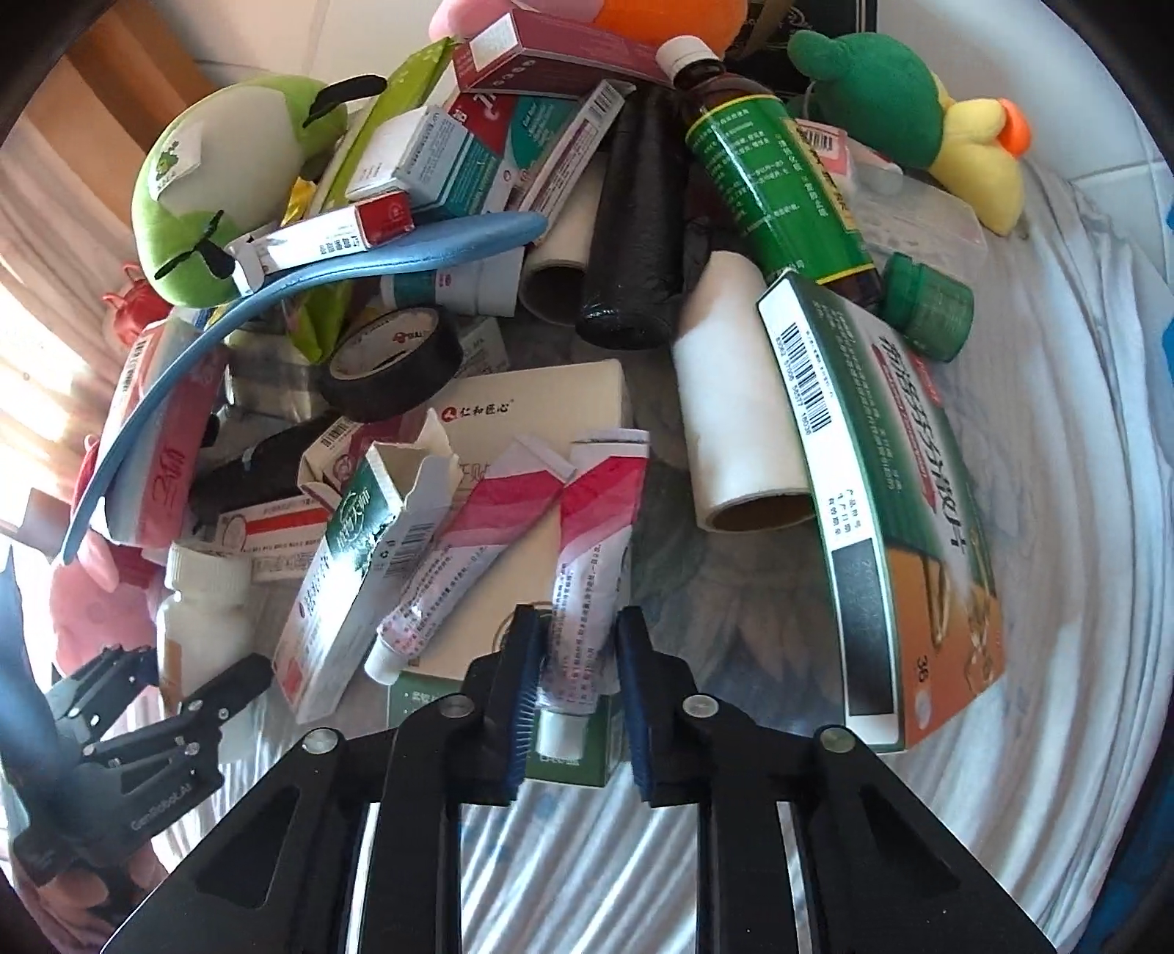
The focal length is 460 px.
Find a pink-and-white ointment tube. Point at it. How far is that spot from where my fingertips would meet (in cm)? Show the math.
Where the fingertips would meet: at (588, 621), depth ≈ 12.9 cm
Pink-and-white ointment tube: at (601, 501), depth ≈ 12.3 cm
Forward = object depth − fingertip depth = 12.3 − 12.9 = -0.6 cm
Right of the fingertips ≈ 0.3 cm
Down from the fingertips ≈ -3.5 cm
Total distance = √(forward² + right² + down²) = √((-0.6)² + 0.3² + (-3.5)²) = 3.6 cm
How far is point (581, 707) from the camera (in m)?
0.11
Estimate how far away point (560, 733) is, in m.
0.11
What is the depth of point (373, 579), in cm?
12.1
